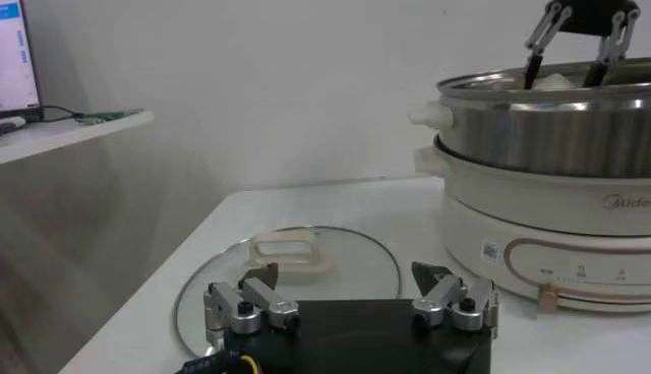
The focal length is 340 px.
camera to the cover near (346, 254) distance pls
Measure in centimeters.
48.0cm
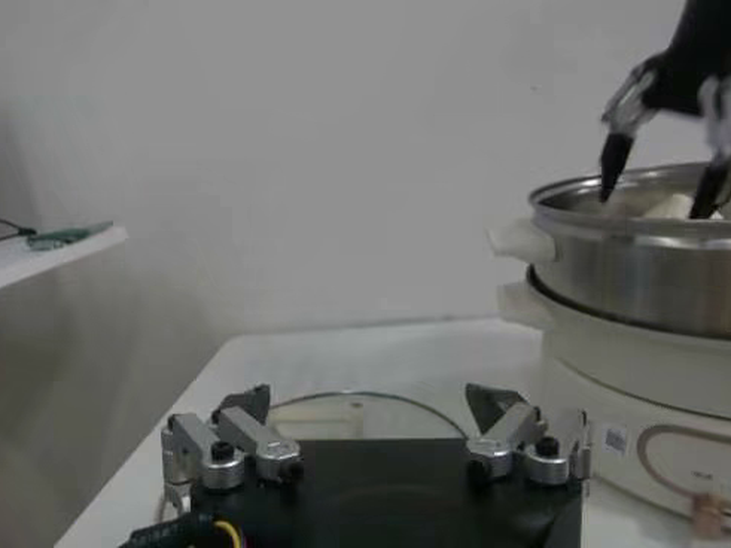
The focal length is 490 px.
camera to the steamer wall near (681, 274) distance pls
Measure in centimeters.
30.2cm
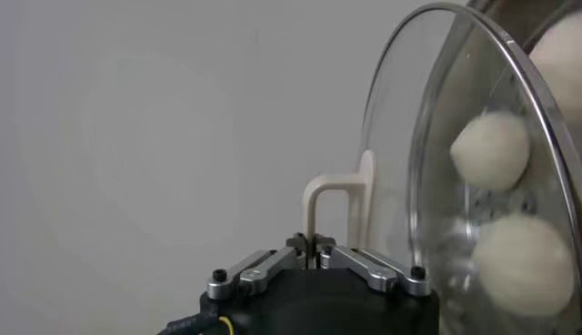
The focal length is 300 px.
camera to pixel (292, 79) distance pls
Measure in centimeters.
52.3cm
